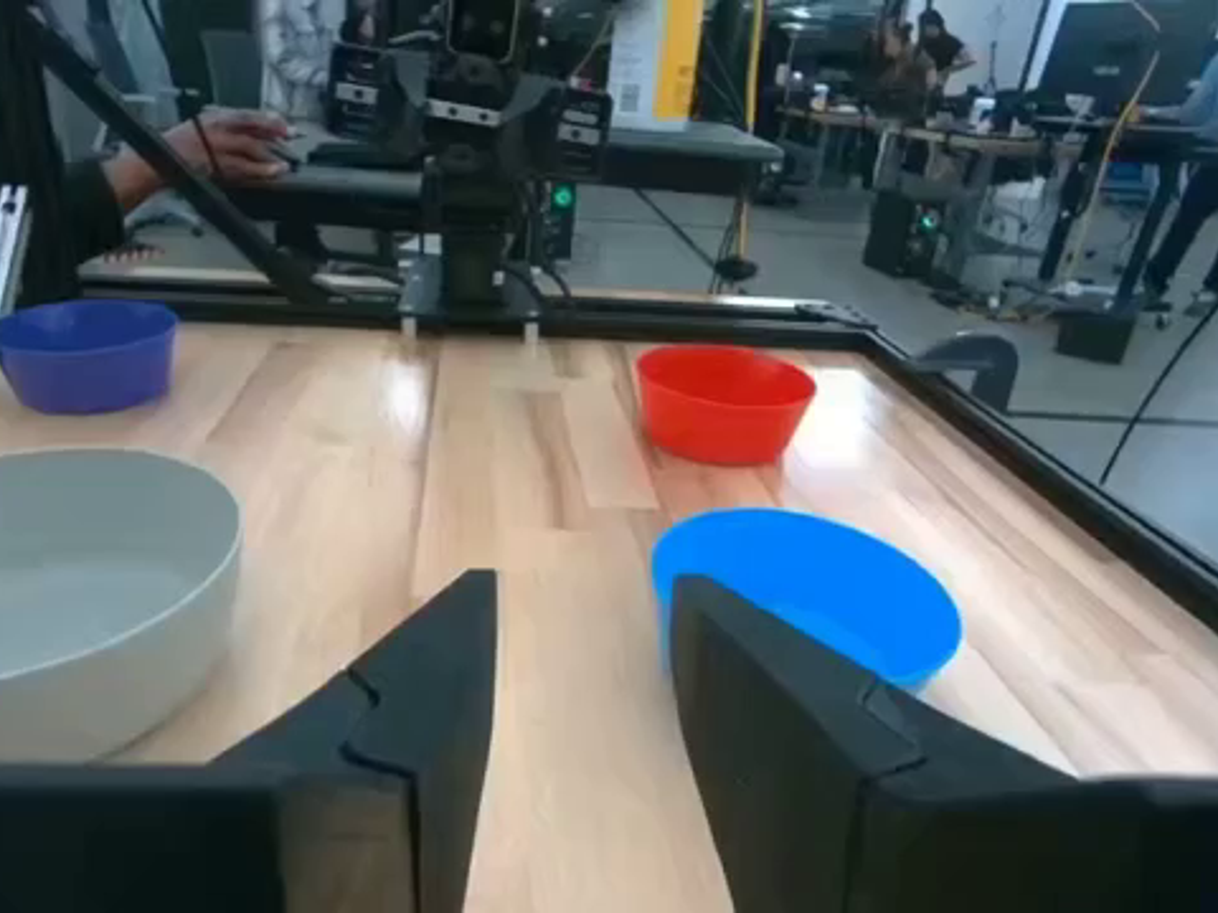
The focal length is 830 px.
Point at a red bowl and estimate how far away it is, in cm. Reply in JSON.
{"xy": [714, 432], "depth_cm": 51.6}
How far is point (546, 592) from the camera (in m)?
0.393
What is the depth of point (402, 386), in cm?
61.1
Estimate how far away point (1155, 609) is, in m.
0.413
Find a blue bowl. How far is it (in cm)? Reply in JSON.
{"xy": [848, 592], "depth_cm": 36.8}
